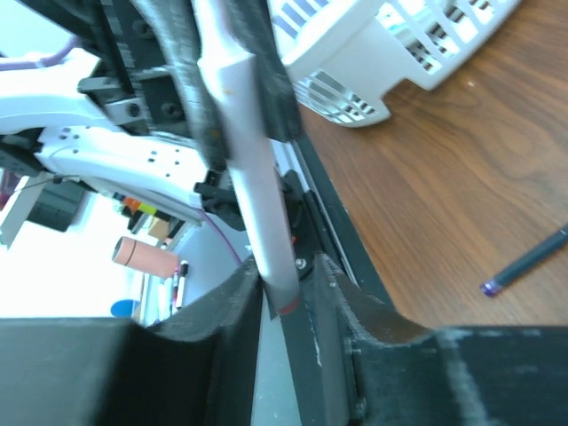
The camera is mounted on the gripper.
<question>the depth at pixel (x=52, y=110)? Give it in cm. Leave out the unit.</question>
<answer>30.4</answer>
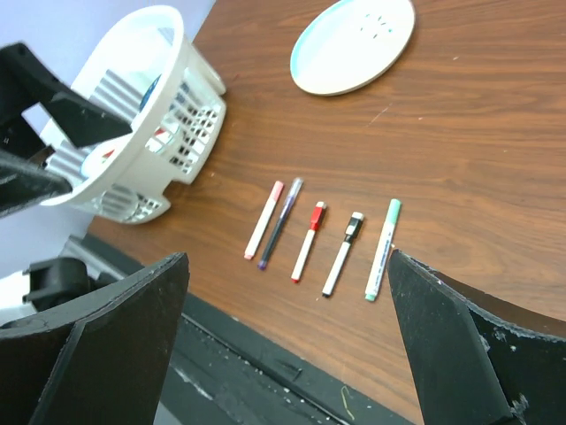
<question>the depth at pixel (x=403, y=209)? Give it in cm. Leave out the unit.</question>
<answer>41.5</answer>
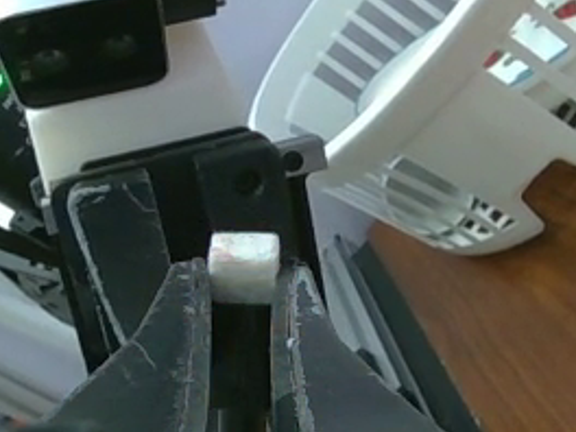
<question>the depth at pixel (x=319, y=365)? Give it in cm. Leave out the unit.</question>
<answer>9.9</answer>
